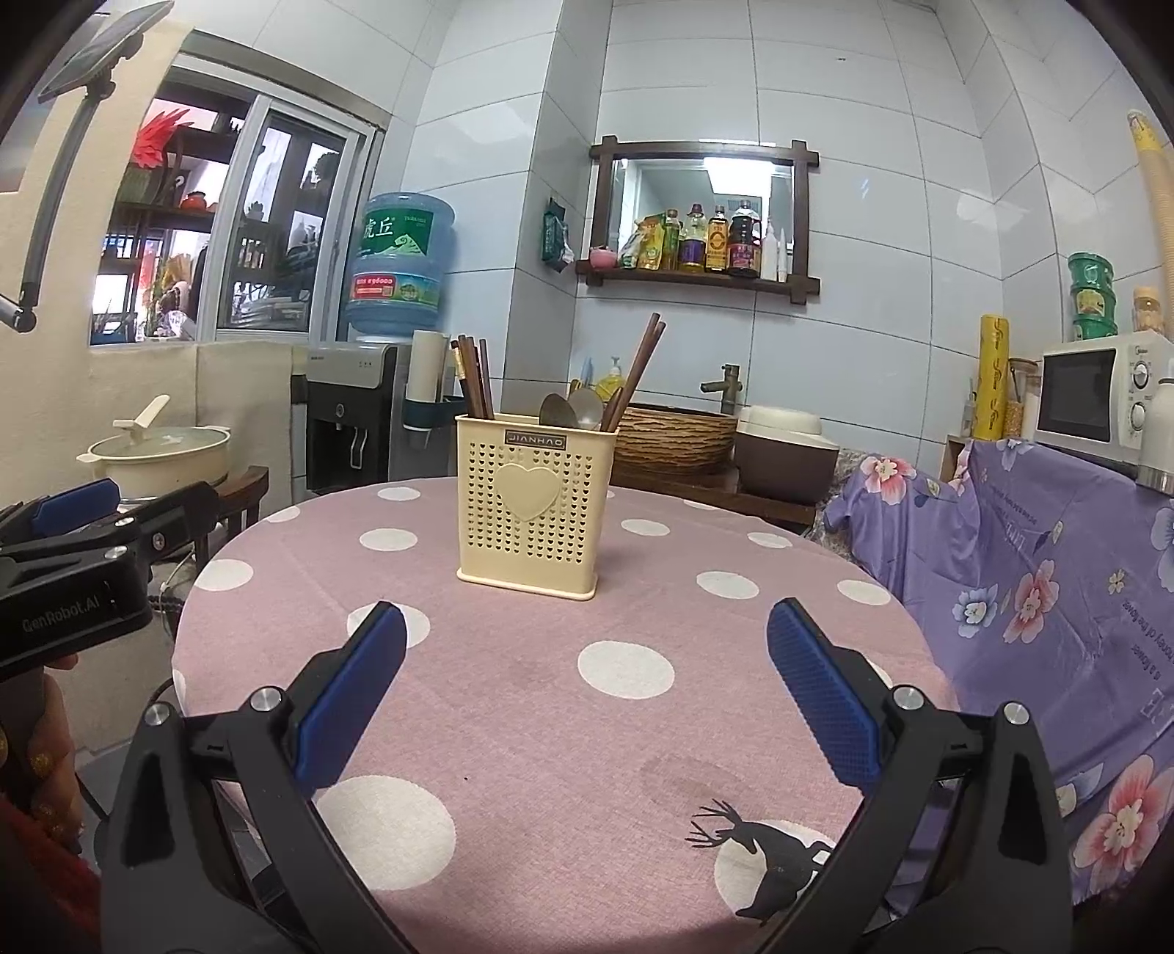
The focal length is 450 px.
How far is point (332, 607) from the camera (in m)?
0.321
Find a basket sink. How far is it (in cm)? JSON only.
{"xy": [676, 437], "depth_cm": 98.6}
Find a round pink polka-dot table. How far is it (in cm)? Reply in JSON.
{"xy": [529, 705], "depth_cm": 25.3}
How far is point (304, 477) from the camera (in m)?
1.097
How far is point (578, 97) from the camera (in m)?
1.136
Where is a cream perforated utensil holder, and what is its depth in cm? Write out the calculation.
Position in the image: (534, 503)
Edges: (459, 495), (602, 514)
Apparent size = sqrt((602 - 459)^2 + (514 - 495)^2) = 144 px
Real size: about 12.9 cm
Distance from the camera = focal length * real size / apparent size = 450 * 12.9 / 144 = 40.3 cm
